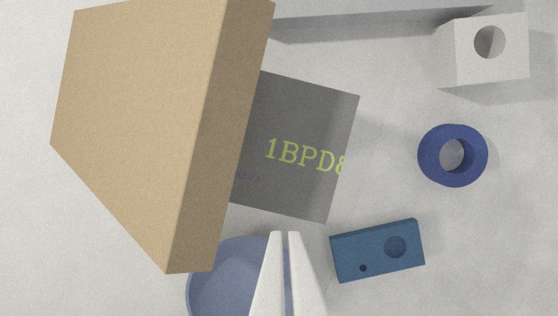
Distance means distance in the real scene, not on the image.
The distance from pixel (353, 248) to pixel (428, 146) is 0.12 meters.
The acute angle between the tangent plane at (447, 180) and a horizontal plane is 0°.
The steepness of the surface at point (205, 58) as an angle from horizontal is 52°.
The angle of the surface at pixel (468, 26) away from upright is 90°.
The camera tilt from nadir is 7°.
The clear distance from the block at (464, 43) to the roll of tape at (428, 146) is 0.03 meters.
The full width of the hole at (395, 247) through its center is 0.02 meters.
